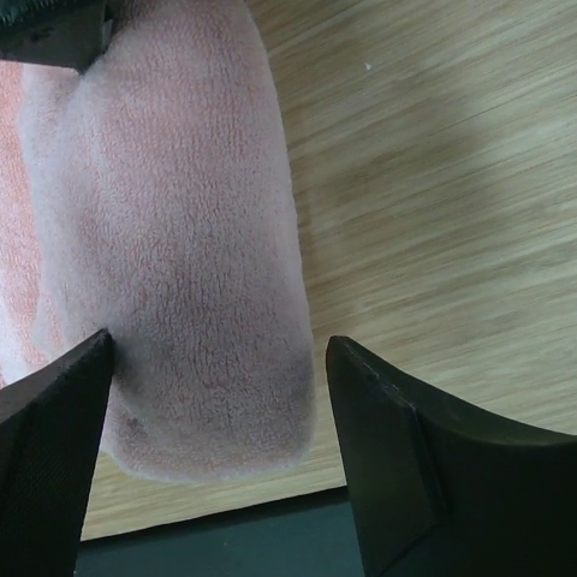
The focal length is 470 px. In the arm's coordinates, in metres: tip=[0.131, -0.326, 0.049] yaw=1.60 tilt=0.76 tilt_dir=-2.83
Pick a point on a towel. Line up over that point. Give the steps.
Towel: pixel (129, 210)
Where the gripper would land: (224, 348)
Offset right in the image ≈ -0.024 m
Offset up in the image ≈ 0.043 m
Image right, in the arm's axes = (cos(yaw), sin(yaw)) = (cos(1.60), sin(1.60)) = (-0.029, 1.000)
Image up, in the arm's axes = (-sin(yaw), cos(yaw)) = (-1.000, -0.029)
Move = offset right × image right + offset up × image up = -0.024 × (-0.029, 1.000) + 0.043 × (-1.000, -0.029) = (-0.042, -0.025) m
Target = tip + move = (0.131, -0.326) + (-0.042, -0.025) = (0.089, -0.351) m
Distance to move = √((-0.042)² + (-0.025)²) = 0.049 m
Lined up before the move (within 0.02 m)? 0.049 ≥ 0.02, so no
